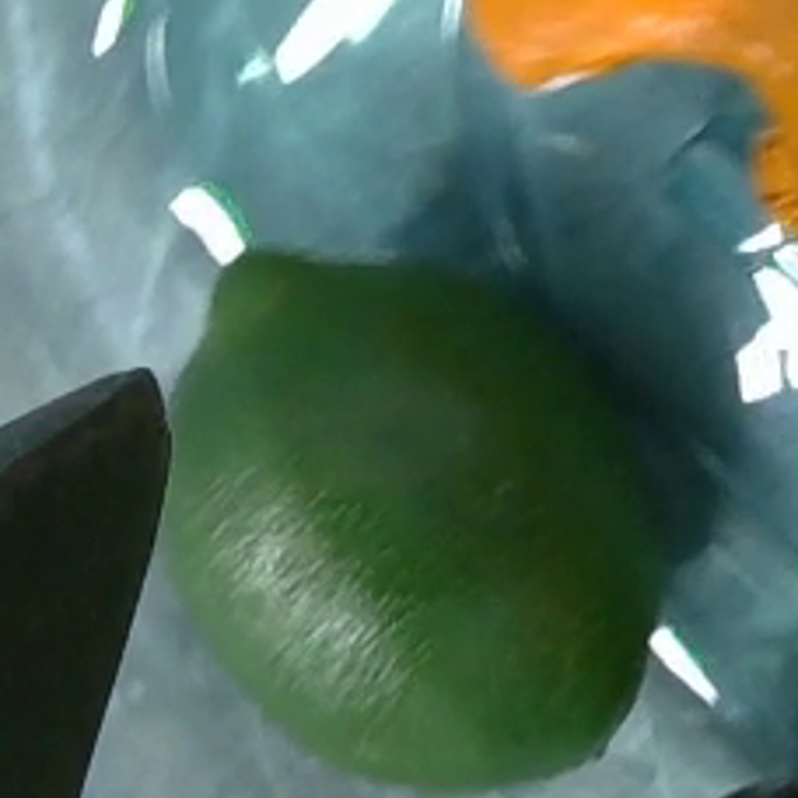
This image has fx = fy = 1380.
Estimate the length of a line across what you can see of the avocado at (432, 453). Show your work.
Actual size ≈ 7.1 cm
Opposite edges: (336, 769), (485, 284)
Size in the image = √((485 − 336)² + (769 − 284)²) = 507 px
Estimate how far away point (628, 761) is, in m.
0.259
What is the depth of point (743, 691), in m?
0.238
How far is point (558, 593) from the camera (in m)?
0.182
